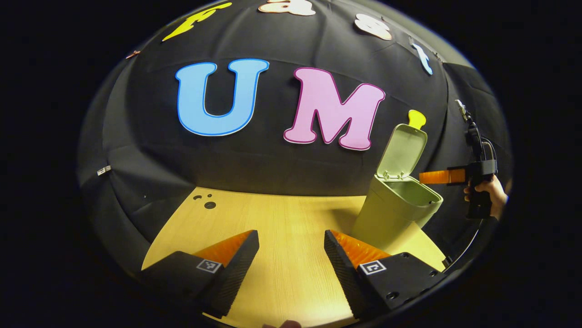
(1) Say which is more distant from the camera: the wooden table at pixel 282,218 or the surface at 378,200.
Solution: wooden table at pixel 282,218
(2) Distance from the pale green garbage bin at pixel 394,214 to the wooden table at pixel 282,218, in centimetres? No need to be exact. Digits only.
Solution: 40
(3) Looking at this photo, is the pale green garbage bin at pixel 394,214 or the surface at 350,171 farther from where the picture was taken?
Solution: surface at 350,171
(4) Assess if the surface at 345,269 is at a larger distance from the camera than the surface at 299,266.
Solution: no
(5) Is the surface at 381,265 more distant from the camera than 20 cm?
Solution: no
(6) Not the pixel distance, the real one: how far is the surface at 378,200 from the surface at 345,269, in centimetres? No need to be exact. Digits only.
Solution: 34
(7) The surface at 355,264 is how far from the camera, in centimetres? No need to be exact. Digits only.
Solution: 8
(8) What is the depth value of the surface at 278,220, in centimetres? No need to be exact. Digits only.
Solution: 52
